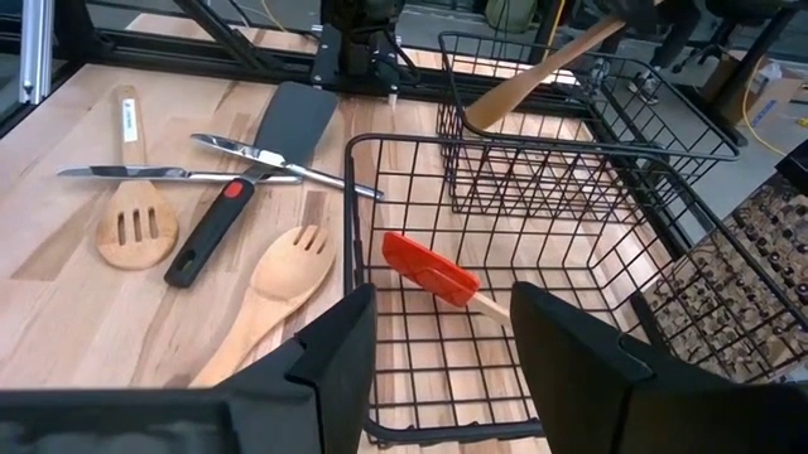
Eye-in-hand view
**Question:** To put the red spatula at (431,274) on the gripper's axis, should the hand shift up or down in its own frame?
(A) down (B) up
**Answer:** A

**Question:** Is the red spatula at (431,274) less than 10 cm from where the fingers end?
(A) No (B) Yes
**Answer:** A

